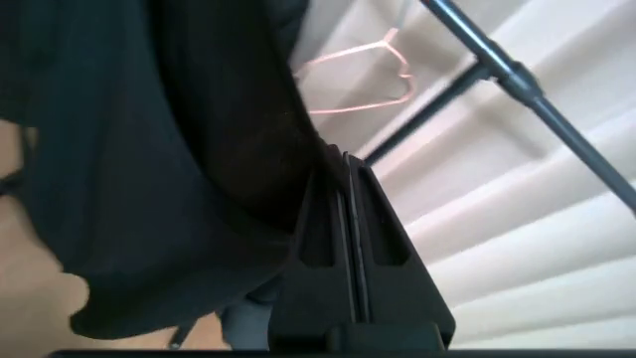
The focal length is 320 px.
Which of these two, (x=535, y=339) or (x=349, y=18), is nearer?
(x=349, y=18)

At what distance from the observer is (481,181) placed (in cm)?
77.6

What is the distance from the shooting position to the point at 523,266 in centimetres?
87.7

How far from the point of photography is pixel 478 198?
808mm

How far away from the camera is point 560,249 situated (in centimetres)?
79.9

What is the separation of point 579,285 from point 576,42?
2.159 ft

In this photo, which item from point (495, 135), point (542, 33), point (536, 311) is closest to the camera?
point (542, 33)

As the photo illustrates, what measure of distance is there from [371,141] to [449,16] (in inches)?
15.86

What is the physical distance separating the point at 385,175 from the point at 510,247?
38.6cm

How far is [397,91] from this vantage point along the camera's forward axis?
67.8 centimetres

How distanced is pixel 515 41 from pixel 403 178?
414 millimetres

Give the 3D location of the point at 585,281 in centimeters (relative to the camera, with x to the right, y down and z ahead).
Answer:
(70.1, 27.1, 82.3)

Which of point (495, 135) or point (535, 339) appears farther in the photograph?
point (535, 339)

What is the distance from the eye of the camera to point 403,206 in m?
0.93

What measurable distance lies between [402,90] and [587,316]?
829 mm

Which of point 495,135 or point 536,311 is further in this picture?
point 536,311

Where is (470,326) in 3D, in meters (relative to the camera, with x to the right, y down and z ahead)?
(0.544, 0.522, 1.119)

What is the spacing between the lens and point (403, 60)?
0.63 meters

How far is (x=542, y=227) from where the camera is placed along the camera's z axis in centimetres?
78.5

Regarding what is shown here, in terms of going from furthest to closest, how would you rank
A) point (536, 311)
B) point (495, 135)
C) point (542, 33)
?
point (536, 311) → point (495, 135) → point (542, 33)

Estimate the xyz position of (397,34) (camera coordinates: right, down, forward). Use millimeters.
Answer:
(156, -272, 610)

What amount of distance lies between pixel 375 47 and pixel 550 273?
0.76 metres

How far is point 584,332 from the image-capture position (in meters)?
0.91
